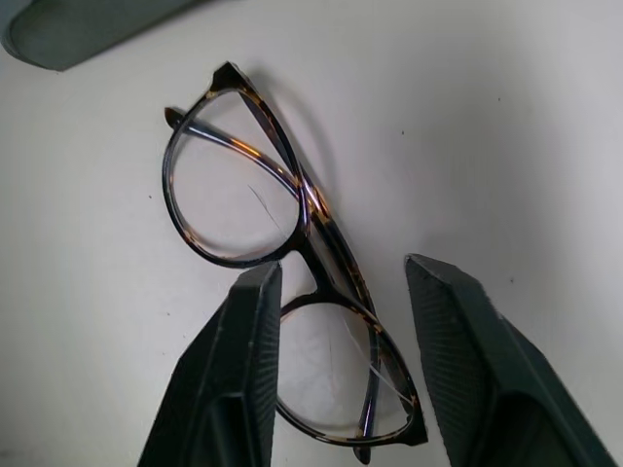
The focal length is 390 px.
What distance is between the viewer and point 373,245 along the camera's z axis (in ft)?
0.437

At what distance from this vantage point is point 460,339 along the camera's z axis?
0.067m

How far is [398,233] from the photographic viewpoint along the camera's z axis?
0.133 metres

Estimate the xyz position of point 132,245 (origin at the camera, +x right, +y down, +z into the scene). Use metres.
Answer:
(-0.058, 0.005, 0.127)

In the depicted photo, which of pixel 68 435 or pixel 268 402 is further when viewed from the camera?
pixel 68 435

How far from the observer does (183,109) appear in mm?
128

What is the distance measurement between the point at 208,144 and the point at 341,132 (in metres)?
0.045

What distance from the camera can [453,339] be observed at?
70 millimetres

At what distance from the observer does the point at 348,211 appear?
5.23 inches

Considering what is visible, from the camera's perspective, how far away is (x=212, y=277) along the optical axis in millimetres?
129

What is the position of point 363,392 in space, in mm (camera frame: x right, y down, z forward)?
(19, 56, 133)

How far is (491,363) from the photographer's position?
0.199ft

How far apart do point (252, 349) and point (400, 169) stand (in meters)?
0.090

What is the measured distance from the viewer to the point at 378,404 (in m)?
0.133

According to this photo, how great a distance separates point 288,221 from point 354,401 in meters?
0.066

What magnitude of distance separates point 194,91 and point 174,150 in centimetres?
2.1

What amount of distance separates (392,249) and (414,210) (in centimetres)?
1.5

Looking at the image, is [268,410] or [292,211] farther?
[292,211]

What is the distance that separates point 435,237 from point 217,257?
0.244 feet

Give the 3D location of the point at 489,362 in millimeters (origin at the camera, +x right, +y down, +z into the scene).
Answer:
(28, 21, 61)

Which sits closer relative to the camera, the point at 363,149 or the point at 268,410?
the point at 268,410
